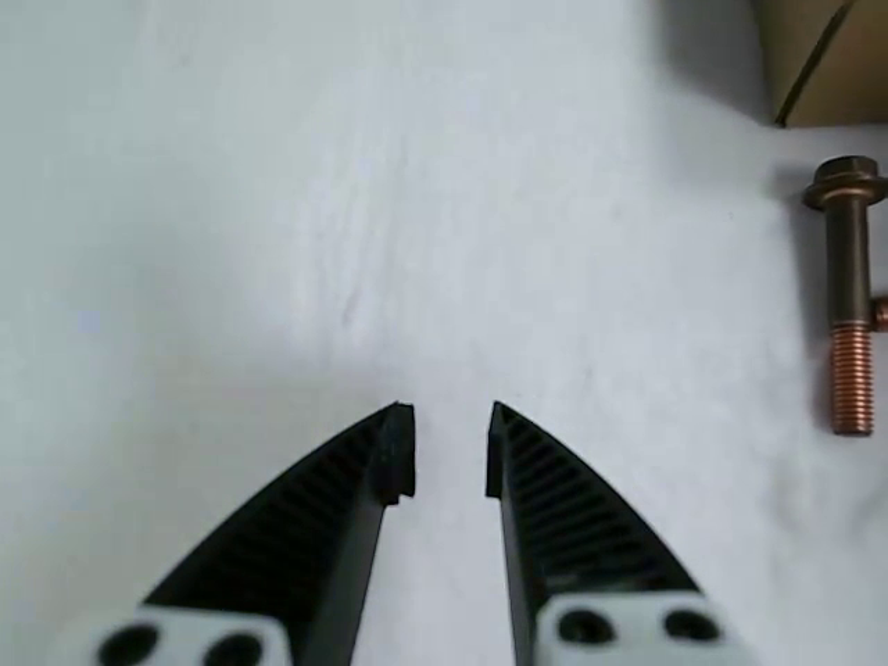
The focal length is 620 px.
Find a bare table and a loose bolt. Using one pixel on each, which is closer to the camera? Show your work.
Bare table: pixel (278, 207), depth ≈ 22.0 cm
Loose bolt: pixel (849, 307), depth ≈ 17.1 cm
Compare the depths: 17.1 < 22.0
Closer: loose bolt
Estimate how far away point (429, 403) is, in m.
0.188
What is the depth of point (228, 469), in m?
0.190
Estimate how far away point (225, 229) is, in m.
0.220
